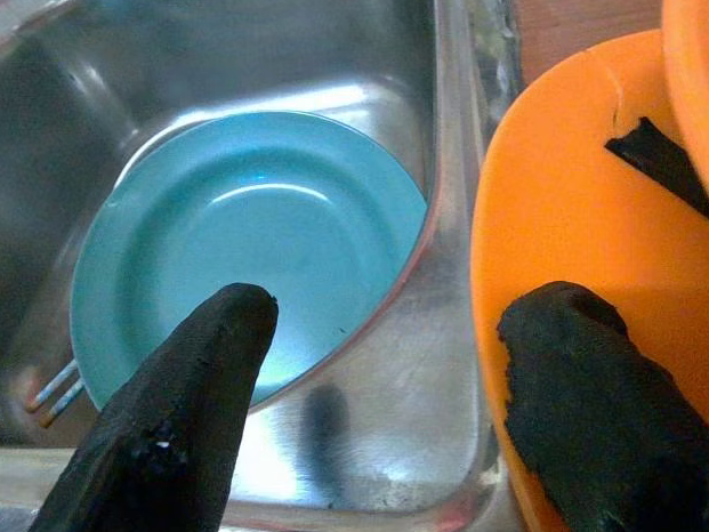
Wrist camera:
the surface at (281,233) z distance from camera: 0.313 metres
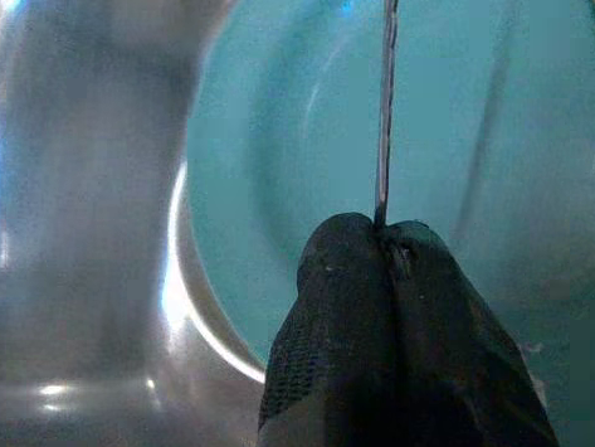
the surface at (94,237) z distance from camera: 0.328 metres
